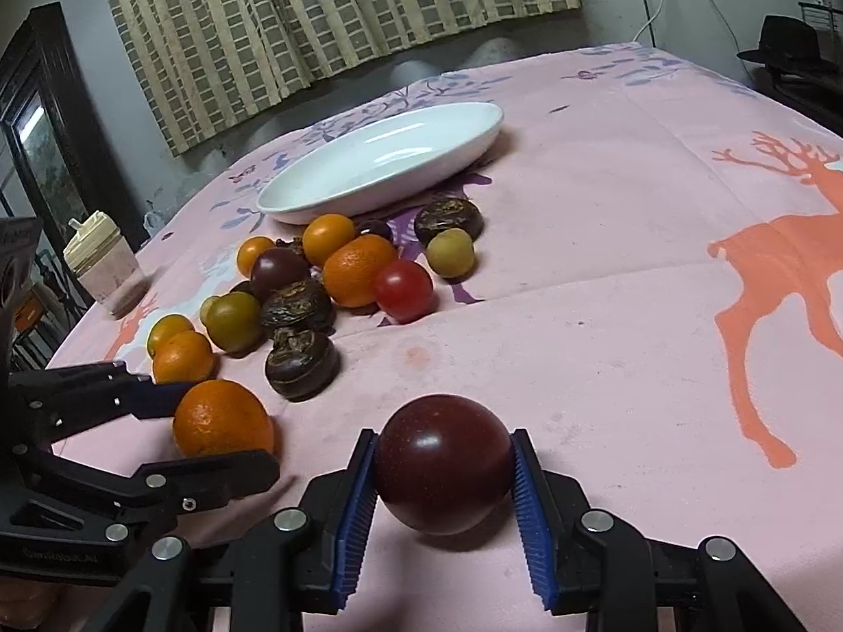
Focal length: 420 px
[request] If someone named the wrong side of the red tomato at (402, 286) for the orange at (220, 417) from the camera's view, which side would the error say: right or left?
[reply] Right
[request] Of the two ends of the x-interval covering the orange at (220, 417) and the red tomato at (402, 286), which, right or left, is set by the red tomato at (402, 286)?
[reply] Right
